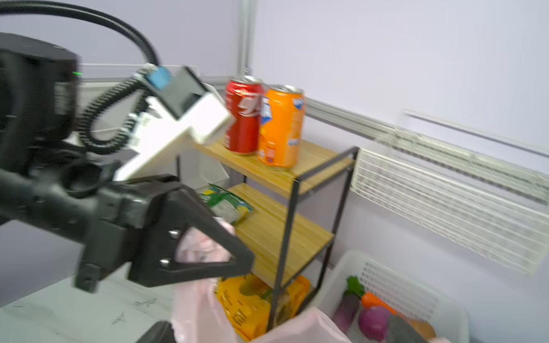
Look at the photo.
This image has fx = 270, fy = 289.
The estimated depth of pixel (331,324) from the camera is twenty-eight centimetres.
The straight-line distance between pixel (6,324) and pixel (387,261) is eighty-one centimetres.
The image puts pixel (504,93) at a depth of forty-four centimetres.
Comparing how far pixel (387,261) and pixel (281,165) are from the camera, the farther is pixel (387,261).
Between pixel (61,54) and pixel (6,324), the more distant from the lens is pixel (6,324).
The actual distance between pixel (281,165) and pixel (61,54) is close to twenty-eight centimetres.
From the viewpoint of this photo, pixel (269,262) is forty-nine centimetres away.
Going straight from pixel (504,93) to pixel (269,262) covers forty-eight centimetres.
